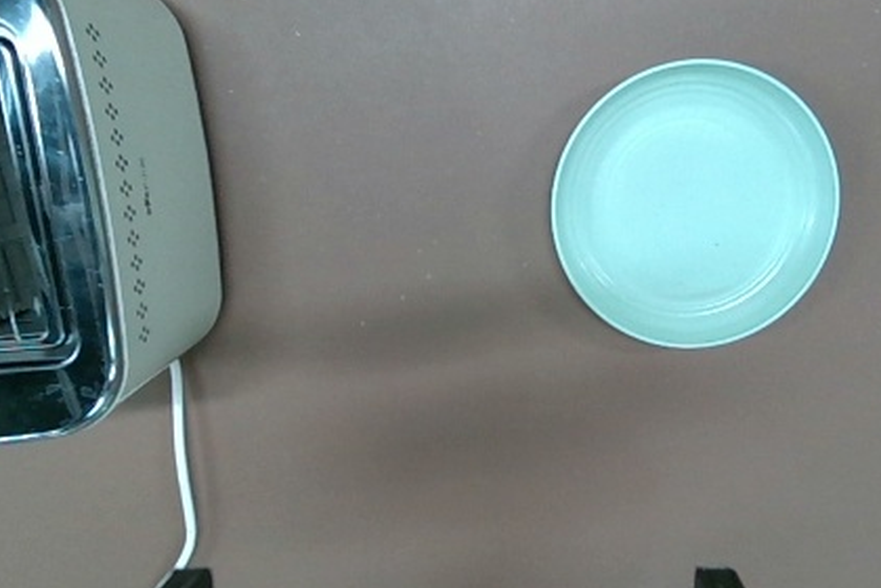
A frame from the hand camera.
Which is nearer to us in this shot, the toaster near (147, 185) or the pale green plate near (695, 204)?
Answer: toaster
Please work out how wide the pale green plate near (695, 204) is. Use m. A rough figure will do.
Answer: 0.20
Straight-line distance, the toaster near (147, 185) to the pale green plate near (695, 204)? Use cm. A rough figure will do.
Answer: 36
